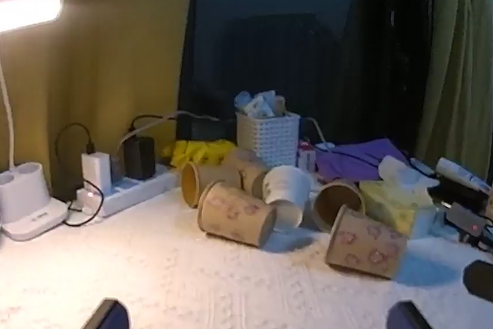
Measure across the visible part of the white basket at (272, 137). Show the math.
Actual size ≈ 11.8 cm
Opposite edges: (237, 139), (297, 140)
Size in pixels = sqrt((297 - 237)^2 + (140 - 139)^2) = 60 px
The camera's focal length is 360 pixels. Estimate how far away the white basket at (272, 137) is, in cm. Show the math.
Depth = focal length * actual size / size in pixels = 360 * 11.8 / 60 = 70.8 cm
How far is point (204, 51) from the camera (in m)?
0.701
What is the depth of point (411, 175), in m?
0.519
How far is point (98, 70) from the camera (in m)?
0.494
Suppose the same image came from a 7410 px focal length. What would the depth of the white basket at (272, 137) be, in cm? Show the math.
Depth = focal length * actual size / size in pixels = 7410 * 11.8 / 60 = 1457.3 cm
